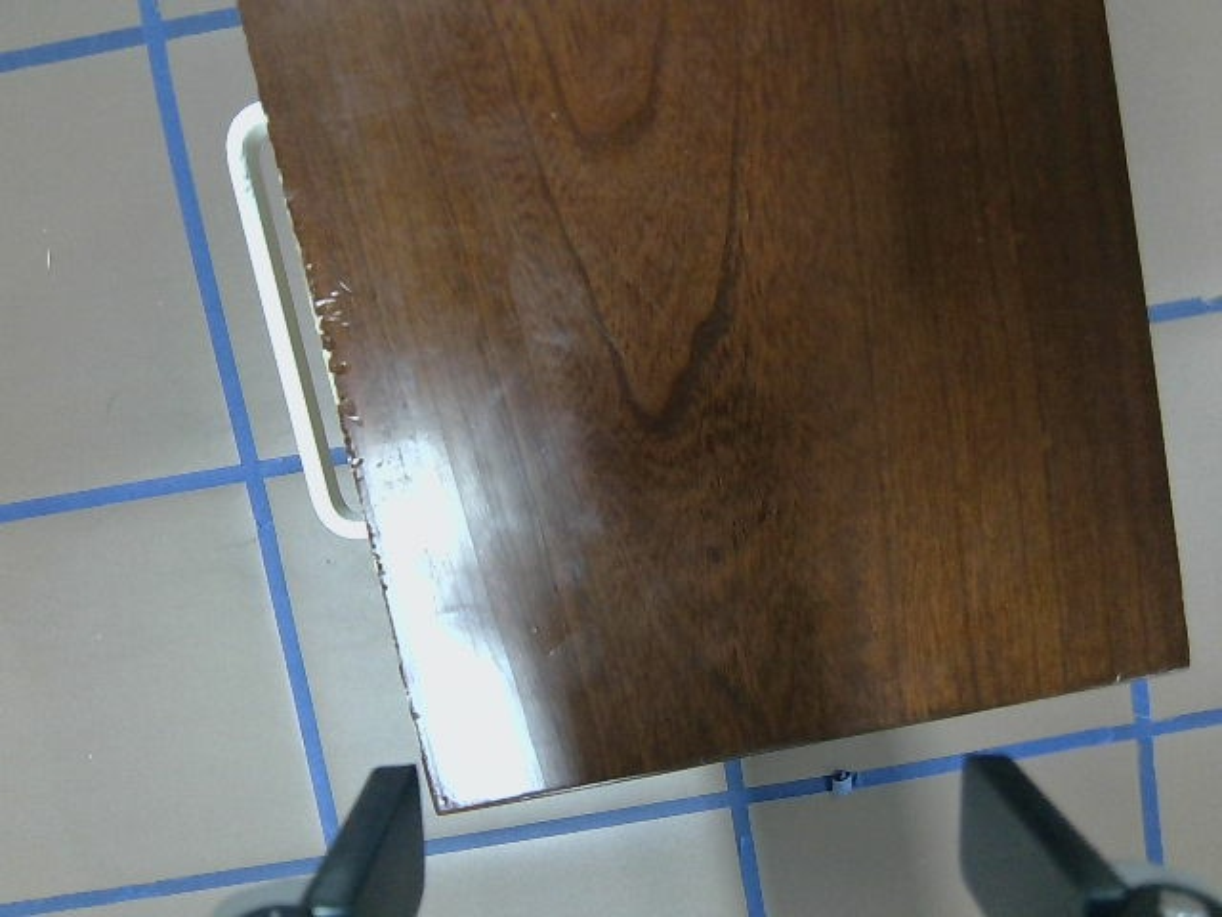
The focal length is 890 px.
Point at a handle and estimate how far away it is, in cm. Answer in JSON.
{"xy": [285, 325], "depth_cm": 33.8}
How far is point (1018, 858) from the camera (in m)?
0.12
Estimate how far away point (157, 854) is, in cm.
52.7
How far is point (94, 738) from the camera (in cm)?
52.0
